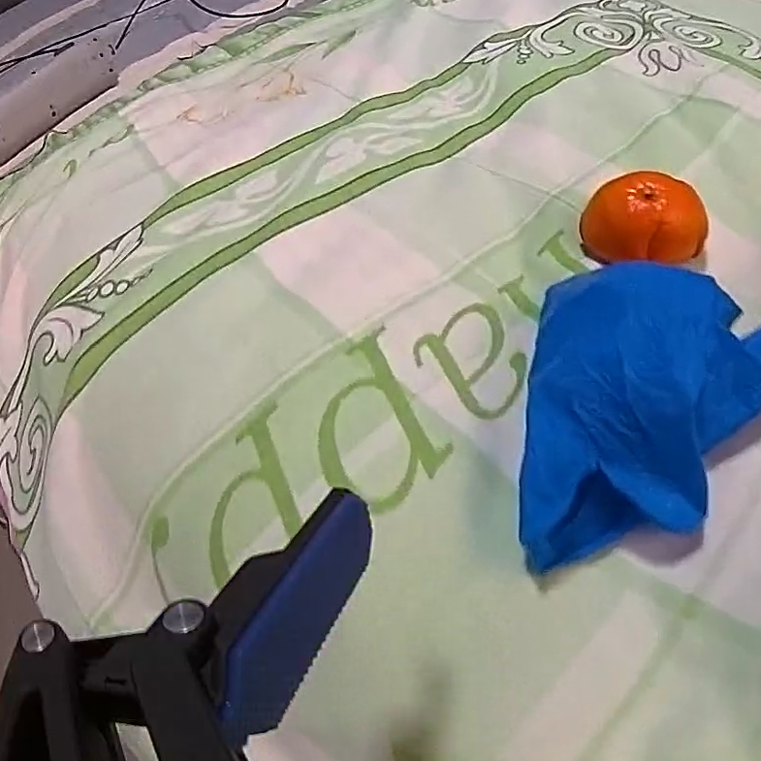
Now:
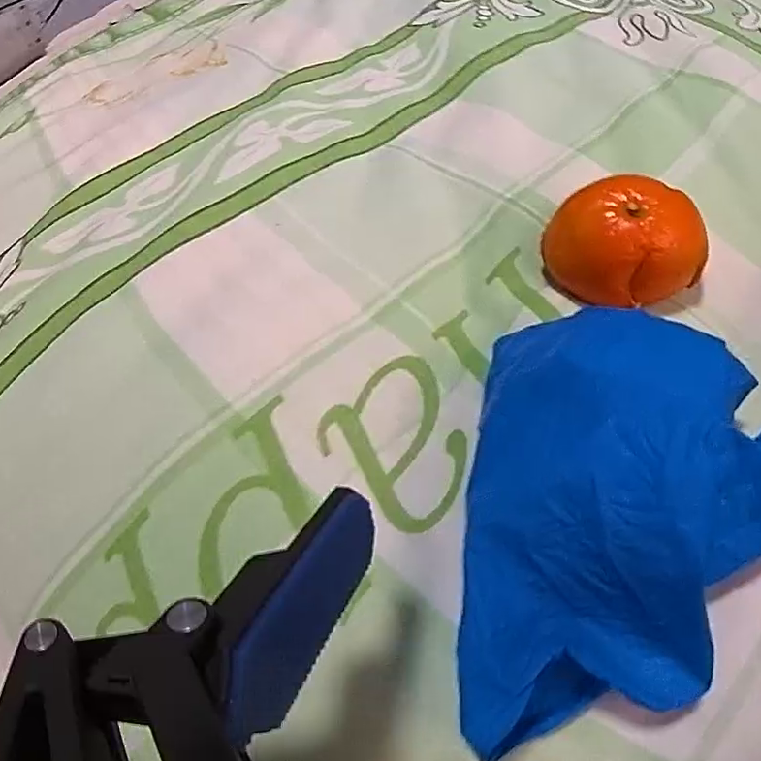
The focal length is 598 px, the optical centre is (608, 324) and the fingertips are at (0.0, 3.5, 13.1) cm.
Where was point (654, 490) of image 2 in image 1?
[662, 360]
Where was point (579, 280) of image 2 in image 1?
[608, 249]
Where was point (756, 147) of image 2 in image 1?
[754, 154]
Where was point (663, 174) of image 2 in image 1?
[673, 172]
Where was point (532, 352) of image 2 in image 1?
[572, 291]
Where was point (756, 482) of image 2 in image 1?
[735, 360]
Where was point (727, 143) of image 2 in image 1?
[729, 151]
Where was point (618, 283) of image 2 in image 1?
[638, 249]
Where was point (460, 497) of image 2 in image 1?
[521, 398]
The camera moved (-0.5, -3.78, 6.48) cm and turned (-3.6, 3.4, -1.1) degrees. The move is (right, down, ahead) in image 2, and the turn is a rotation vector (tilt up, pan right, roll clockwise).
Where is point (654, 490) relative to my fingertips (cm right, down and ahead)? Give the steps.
In image 1: (662, 360)
Lens distortion: small
Without the rotation = (662, 360) rotated by (3.6, -3.4, 1.1) degrees = (626, 323)
Parallax in y = 323 - 490 = -167 px
Pixels from centre = 323 - 324 = -1 px
Depth = (focal length × move down - pixels from centre × move ahead) / parallax = (598 × (-3.78) - (-1) × 6.48) / (-167) = (-2260.44 - (-6.48)) / (-167) = -2253.96 / (-167) = 13.5 cm
Right of the camera ≈ 1.1 cm
Down from the camera ≈ 3.9 cm
From the fingertips = (right, down, depth) - fingertips = (1.1, 3.9, 13.5) - (0.0, 3.5, 13.1) = (1.1, 0.4, 0.4) cm
Would closing now pinch that exact spot? yes
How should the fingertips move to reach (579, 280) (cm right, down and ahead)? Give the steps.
In image 1: (608, 249)
Lens distortion: small
Without the rotation = (608, 249) rotated by (3.6, -3.4, 1.1) degrees = (574, 210)
Parallax in y = 210 - 280 = -70 px
Pixels from centre = 210 - 324 = -114 px
Depth = (focal length × move down - pixels from centre × move ahead) / parallax = (598 × (-3.78) - (-114) × 6.48) / (-70) = (-2260.44 - (-738.72)) / (-70) = -1521.72 / (-70) = 21.7 cm
Right of the camera = (x - centre x) × depth / focal length = (579 - 608) × 21.7 / 598 = -1.1 cm
Down from the camera = (y - centre y) × depth / focal length = (280 - 324) × 21.7 / 598 = -1.6 cm
From the fingertips = (right, down, depth) - fingertips = (-1.1, -1.6, 21.7) - (0.0, 3.5, 13.1) = (-1.1, -5.1, 8.6) cm
Would closing now pinch that exact spot? no
